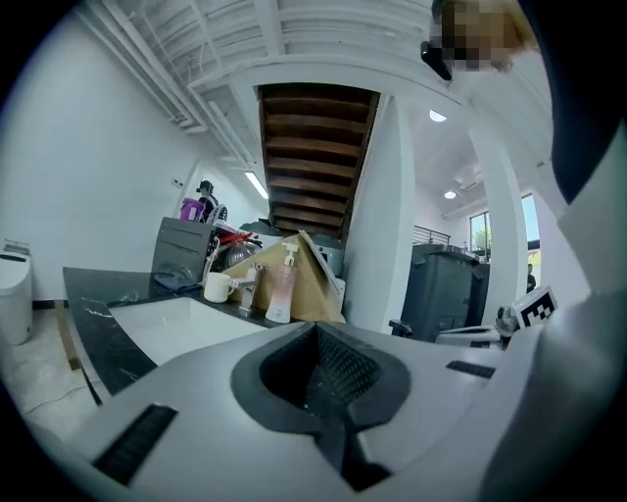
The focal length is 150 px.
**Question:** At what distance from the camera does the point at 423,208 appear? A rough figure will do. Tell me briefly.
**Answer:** Approximately 4.8 metres.

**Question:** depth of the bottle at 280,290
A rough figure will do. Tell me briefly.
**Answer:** That's 0.5 metres.

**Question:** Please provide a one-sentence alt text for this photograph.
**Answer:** A wide-angle view from a gripper shows a sink with a dark countertop, a pump bottle and a mug, with the underside of a staircase beyond.

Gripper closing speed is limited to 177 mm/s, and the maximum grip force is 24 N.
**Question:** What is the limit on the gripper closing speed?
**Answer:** The gripper closing speed is limited to 177 mm/s.

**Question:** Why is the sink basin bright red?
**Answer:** It is not red; the basin is white.

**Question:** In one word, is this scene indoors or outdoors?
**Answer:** Indoors

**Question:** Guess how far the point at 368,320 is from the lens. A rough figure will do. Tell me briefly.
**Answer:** Estimated at 0.9 metres.

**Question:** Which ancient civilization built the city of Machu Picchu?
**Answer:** The Inca civilization

